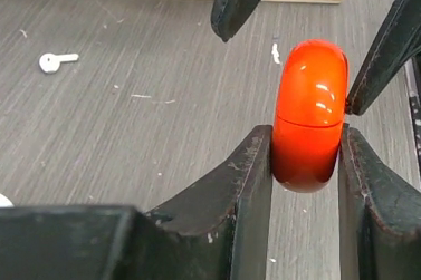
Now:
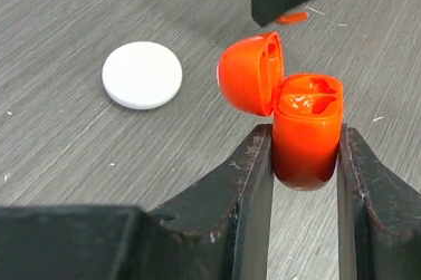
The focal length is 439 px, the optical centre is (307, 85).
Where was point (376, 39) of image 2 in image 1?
[206, 104]
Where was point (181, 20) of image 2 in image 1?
[2, 153]
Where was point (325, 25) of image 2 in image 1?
[154, 107]
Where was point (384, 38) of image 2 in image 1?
[213, 100]
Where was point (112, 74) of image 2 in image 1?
out of view
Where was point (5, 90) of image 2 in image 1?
out of view
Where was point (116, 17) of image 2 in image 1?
out of view
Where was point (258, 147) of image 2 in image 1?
on the gripper
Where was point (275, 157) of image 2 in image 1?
on the gripper
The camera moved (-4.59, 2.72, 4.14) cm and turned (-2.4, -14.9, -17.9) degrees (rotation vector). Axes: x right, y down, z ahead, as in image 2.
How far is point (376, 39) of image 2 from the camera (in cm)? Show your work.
Match in image 1: (206, 104)
Lens distortion: small
With the camera's turn undone = (206, 104) rotated by (2.4, 14.9, 17.9) degrees = (322, 72)
Shift in x = 322 − 376 = -54 px
Pixels from centre = 322 − 307 = 15 px
Depth = (focal length × move right − pixels from centre × move ahead) ÷ shift = (439 × (-4.59) − 15 × 4.14) ÷ (-54) = (-2015.01 − 62.1) ÷ (-54) = -2077.11 ÷ (-54) = 38.5 cm
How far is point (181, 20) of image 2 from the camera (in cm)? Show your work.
Match in image 1: (2, 153)
Lens distortion: too large to triangulate
Depth by eye ≈ 33.6 cm
